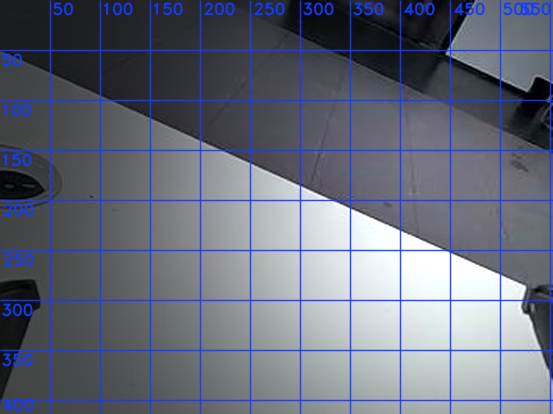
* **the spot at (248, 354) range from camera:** 239mm
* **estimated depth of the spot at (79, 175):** 308mm
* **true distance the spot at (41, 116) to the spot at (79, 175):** 66mm
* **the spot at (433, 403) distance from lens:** 258mm
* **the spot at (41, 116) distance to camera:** 345mm
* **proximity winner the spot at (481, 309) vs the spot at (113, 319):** The spot at (113, 319)
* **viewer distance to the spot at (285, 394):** 227mm
